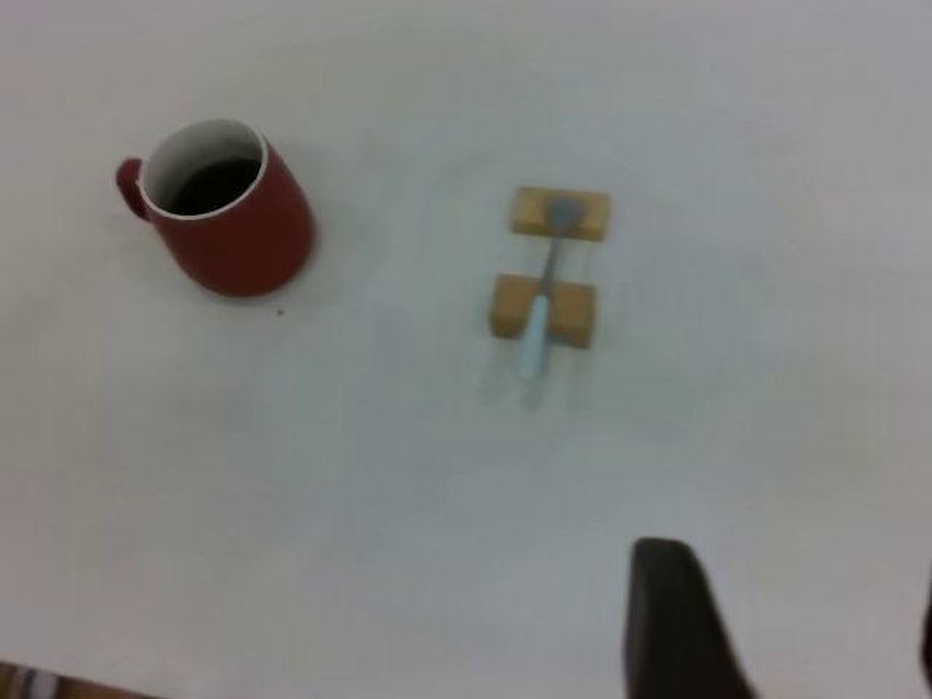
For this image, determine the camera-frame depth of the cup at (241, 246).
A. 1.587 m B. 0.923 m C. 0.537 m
C
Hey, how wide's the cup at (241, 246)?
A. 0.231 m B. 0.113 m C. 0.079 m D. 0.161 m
B
